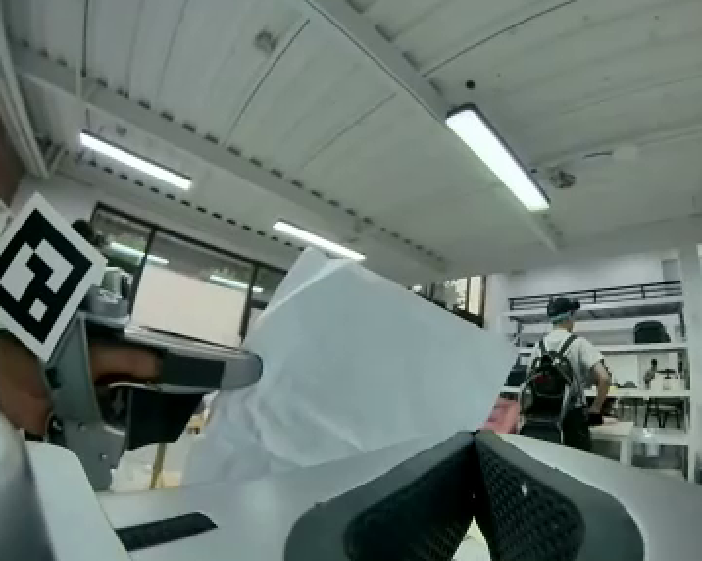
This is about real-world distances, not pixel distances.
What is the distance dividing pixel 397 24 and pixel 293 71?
2.624 feet

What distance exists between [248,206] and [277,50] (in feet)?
8.56

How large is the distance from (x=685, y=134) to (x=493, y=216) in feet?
6.76

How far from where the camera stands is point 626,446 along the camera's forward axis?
1.27 m

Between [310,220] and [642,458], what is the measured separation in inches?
195.01

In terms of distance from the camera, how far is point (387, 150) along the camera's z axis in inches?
95.75

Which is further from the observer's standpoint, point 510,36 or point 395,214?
point 395,214

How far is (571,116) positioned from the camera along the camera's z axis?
148.0 cm

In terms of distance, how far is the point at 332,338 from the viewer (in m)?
0.24

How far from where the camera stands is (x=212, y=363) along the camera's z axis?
21.2cm

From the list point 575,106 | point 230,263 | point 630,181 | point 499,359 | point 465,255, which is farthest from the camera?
point 230,263

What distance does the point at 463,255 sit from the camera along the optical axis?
416.4 cm

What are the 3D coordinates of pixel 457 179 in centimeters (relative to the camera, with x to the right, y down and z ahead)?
(92.6, -94.9, 253.4)

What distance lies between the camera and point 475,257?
4.07m

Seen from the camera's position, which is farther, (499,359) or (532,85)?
(532,85)

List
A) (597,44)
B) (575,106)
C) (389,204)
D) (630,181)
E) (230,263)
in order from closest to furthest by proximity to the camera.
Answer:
(597,44) → (575,106) → (630,181) → (389,204) → (230,263)

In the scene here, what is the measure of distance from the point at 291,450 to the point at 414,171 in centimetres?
269.9

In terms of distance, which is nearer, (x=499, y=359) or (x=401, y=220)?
(x=499, y=359)

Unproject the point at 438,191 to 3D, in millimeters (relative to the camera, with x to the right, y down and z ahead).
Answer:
(815, -897, 2798)

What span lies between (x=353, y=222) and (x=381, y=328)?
3537 millimetres

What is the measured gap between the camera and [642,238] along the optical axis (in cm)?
213.8

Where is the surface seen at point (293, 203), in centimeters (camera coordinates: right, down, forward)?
(-63.9, -81.7, 332.2)

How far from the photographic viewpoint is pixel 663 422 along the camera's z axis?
2214 mm
